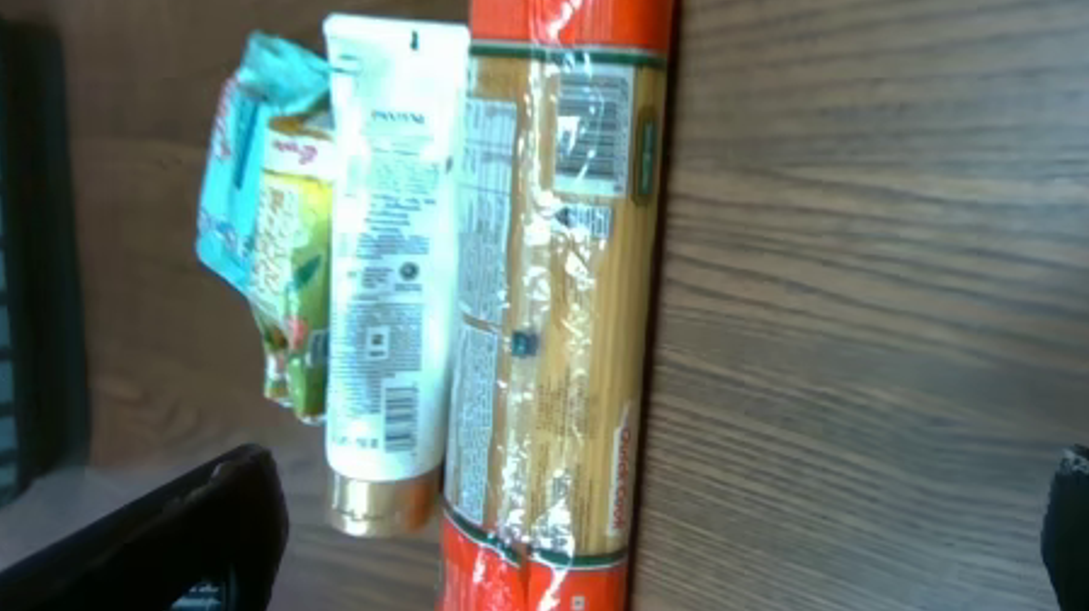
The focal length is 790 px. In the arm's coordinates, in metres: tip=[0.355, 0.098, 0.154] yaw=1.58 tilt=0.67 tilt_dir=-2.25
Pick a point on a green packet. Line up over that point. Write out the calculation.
Green packet: pixel (287, 289)
Where the gripper would land: (948, 308)
Offset right in the picture ≈ -0.262 m
Offset up in the picture ≈ -0.010 m (as if seen from straight overhead; perspective puts the point's pixel above the landing spot)
Picture right, in the arm's axes = (cos(yaw), sin(yaw)) = (cos(1.58), sin(1.58)) = (-0.009, 1.000)
Picture up, in the arm's axes = (-sin(yaw), cos(yaw)) = (-1.000, -0.009)
Move = offset right * picture right + offset up * picture up = -0.262 * (-0.009, 1.000) + (-0.010) * (-1.000, -0.009) = (0.012, -0.262) m
Goal = tip + move = (0.355, 0.098) + (0.012, -0.262) = (0.367, -0.164) m
Distance to move = sqrt(0.012^2 + (-0.262)^2) = 0.262 m
Lined up already (within 0.02 m)? 0.262 >= 0.02, so no
